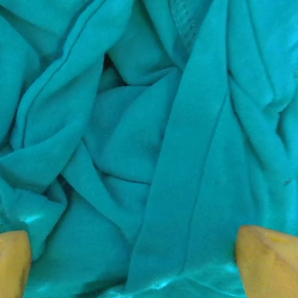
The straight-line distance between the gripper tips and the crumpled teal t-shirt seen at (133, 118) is 4.1 cm.
